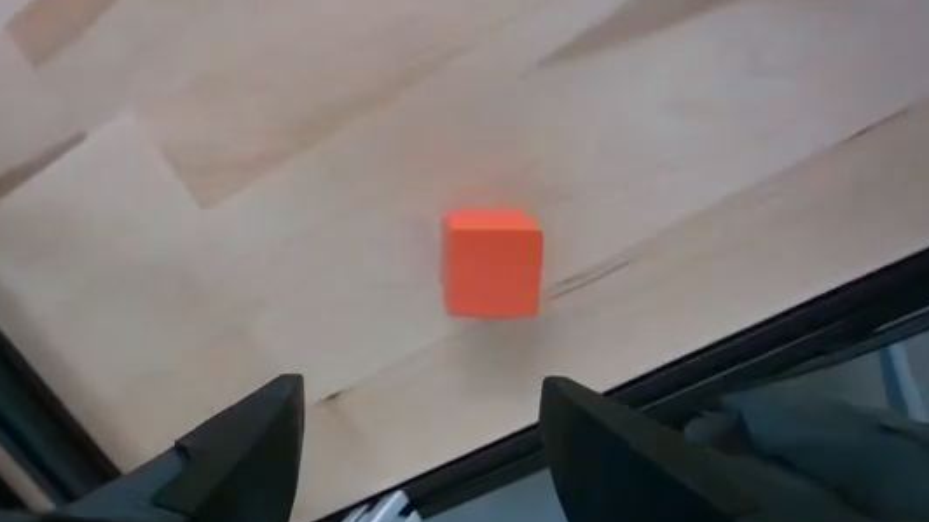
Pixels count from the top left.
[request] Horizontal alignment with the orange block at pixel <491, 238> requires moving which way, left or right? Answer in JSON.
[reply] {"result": "right"}
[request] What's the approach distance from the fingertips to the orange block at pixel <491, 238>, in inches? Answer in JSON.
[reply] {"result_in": 3}
